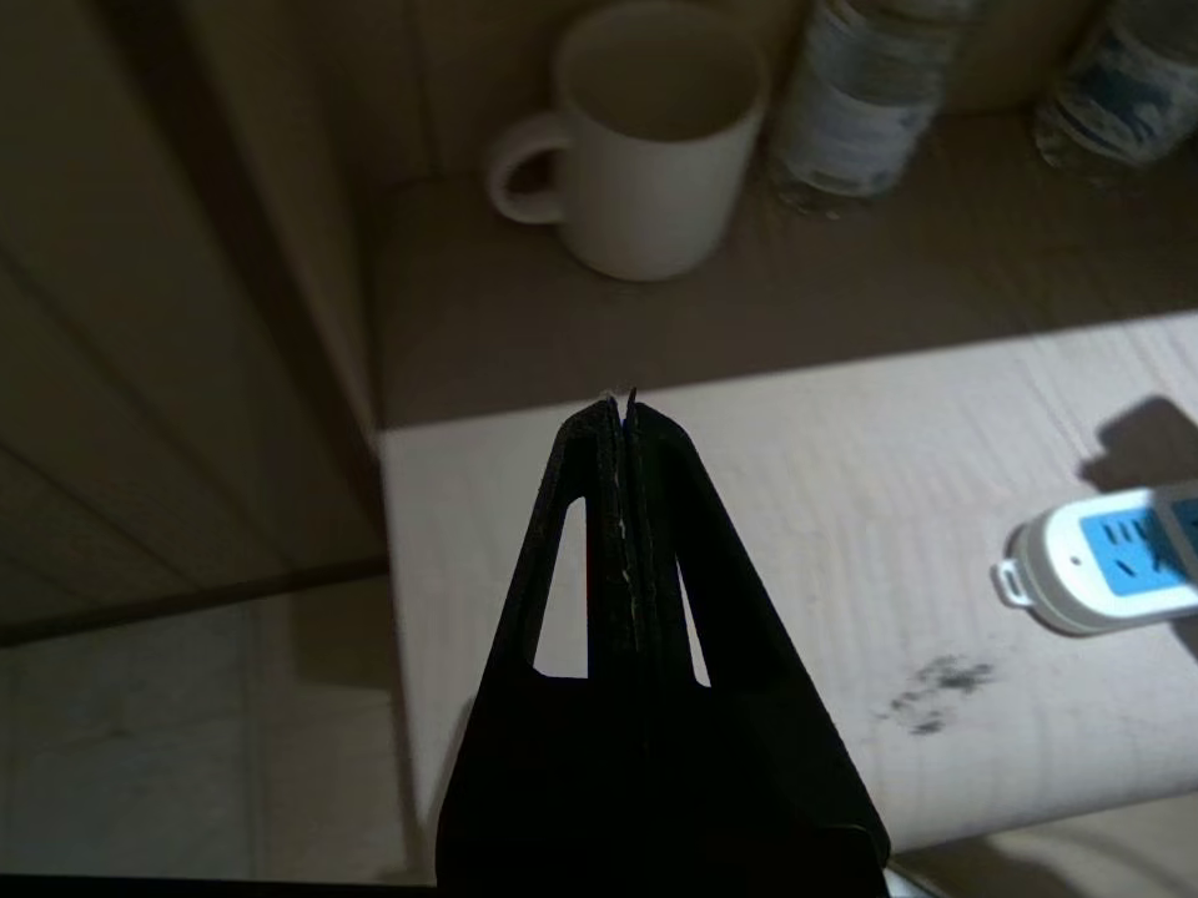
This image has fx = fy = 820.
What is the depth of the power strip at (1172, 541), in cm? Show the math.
Physical span ≈ 5.5 cm
Opposite edges: (1163, 488), (1186, 614)
Apparent span = √((1186 − 1163)² + (614 − 488)²) = 128 px
Depth = focal length × physical span ÷ apparent span = 820 × 5.5 ÷ 128 = 35.2 cm
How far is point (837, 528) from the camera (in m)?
0.35
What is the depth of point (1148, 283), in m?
0.41
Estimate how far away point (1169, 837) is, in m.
0.97
